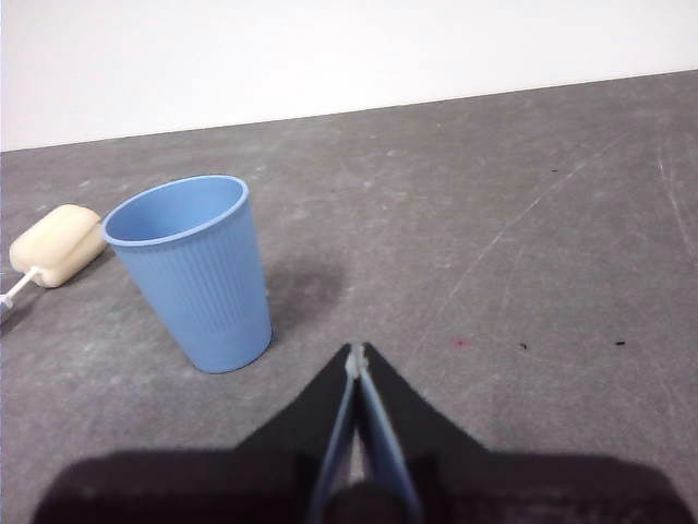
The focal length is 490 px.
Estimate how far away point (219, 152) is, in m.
0.682
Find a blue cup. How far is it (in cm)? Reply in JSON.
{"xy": [182, 237], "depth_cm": 24.7}
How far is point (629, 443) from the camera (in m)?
0.229
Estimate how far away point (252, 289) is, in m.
0.296
